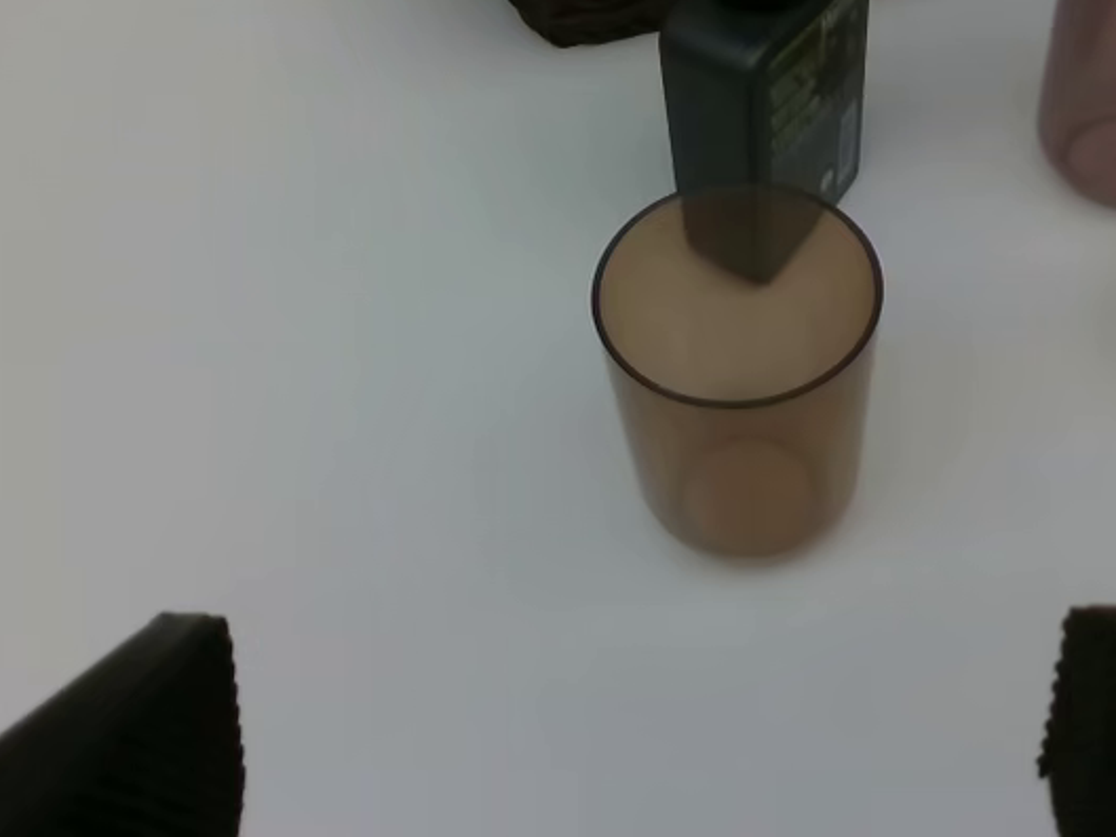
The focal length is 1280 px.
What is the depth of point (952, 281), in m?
0.429
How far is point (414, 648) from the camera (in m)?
0.378
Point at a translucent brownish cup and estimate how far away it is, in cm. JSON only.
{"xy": [739, 294], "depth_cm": 36.7}
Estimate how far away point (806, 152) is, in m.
0.410
